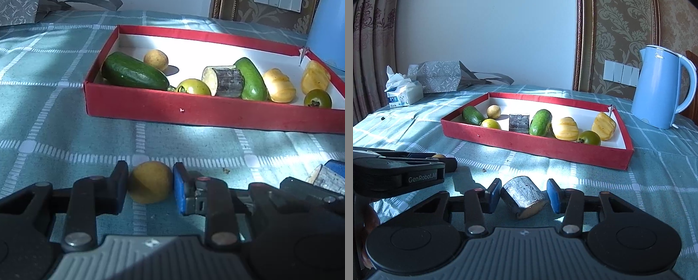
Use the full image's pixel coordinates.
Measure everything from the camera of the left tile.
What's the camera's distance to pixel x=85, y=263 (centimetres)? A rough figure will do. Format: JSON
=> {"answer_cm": 5}
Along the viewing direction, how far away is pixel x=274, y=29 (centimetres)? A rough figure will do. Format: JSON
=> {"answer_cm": 57}
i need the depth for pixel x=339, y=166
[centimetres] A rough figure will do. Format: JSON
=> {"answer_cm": 16}
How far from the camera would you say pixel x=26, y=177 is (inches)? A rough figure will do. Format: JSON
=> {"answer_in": 6}
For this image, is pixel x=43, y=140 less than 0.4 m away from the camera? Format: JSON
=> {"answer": true}
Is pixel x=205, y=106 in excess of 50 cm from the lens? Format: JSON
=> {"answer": false}
